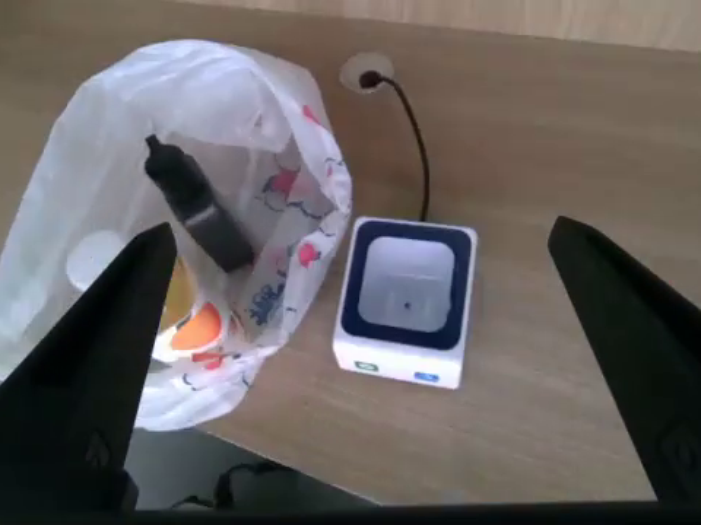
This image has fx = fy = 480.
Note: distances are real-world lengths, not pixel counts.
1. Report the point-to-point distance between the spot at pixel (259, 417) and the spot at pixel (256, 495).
0.751 metres or so.
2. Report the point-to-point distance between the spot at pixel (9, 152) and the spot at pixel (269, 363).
0.429 metres or so.
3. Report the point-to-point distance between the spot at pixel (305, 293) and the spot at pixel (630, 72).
0.381 metres or so.
